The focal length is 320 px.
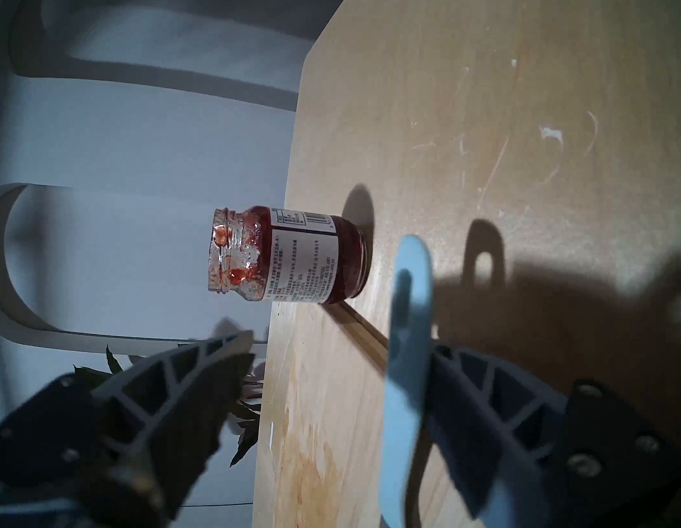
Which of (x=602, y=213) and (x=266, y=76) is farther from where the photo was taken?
(x=266, y=76)

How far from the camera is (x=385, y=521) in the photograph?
110 millimetres

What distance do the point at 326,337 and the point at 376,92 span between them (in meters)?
0.160

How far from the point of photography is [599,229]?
71mm

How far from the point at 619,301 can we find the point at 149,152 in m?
1.626

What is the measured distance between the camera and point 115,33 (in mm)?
1263

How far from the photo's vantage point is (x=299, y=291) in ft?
0.585

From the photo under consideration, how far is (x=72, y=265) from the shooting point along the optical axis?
4.702 ft

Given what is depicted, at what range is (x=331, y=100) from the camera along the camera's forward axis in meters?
0.280

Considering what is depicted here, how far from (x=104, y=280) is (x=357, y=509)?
6.079 feet

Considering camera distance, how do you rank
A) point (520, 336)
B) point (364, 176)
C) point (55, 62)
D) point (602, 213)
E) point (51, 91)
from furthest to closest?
point (55, 62) > point (51, 91) > point (364, 176) > point (520, 336) > point (602, 213)

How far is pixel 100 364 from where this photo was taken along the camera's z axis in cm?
139.6

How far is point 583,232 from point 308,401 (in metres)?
0.198

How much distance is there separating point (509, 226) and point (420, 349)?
4.9cm

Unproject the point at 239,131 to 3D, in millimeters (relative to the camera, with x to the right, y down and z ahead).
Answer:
(-477, -621, 1407)

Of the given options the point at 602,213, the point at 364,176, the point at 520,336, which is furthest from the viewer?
the point at 364,176

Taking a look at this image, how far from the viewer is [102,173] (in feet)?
4.094

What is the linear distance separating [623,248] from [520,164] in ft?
0.137

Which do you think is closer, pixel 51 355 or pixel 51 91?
pixel 51 91

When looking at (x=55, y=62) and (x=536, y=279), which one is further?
(x=55, y=62)

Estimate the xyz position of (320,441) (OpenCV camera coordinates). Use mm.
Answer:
(-12, 111, 191)

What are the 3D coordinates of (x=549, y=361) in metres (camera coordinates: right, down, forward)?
(0.057, 0.027, 0.082)

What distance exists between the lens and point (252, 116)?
1.411 m
